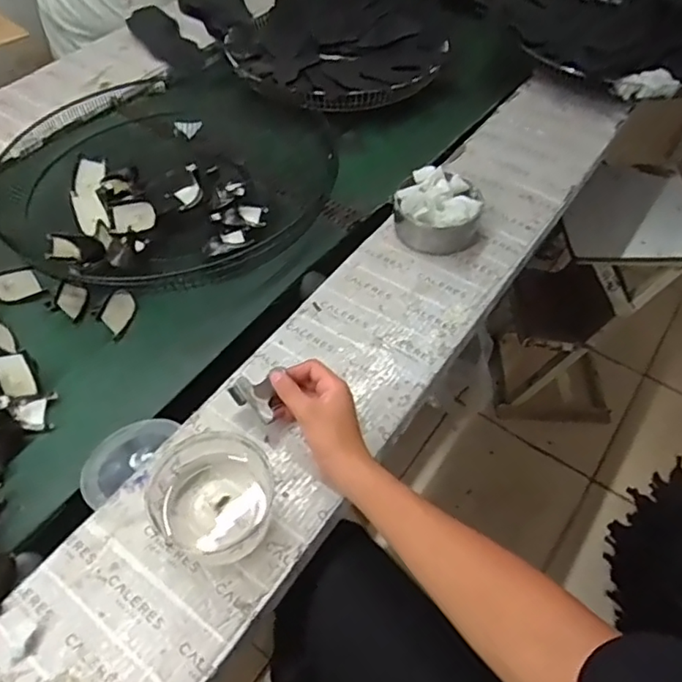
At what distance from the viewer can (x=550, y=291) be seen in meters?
1.497

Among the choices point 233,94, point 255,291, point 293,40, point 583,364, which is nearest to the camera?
point 255,291

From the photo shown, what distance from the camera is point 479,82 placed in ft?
3.890

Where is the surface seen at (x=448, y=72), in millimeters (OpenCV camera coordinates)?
(222, -553, 1205)

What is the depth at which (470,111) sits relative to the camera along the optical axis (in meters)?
1.212

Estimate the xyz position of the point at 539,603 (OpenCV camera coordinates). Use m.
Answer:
(0.146, 0.192, 0.430)

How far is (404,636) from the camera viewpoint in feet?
1.804

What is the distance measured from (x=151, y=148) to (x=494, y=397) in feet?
3.693

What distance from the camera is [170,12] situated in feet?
4.256

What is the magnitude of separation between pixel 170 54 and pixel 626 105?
2.920 ft

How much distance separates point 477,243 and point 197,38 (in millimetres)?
823

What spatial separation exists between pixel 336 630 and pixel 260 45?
1098 mm

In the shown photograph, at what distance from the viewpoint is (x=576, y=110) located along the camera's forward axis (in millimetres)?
1027

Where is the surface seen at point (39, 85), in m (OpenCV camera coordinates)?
(-0.562, -0.476, 1.091)

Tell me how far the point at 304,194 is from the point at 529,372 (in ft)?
3.375

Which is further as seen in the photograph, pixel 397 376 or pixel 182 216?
pixel 182 216

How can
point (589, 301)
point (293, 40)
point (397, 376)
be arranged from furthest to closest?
point (589, 301) > point (293, 40) > point (397, 376)

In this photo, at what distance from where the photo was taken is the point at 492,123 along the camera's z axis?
1.034 m

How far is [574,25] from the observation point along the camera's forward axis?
1.209 meters

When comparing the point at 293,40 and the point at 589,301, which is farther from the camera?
the point at 589,301

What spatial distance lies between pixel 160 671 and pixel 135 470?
7.87 inches

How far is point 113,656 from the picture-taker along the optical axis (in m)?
0.517

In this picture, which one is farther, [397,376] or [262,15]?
[262,15]
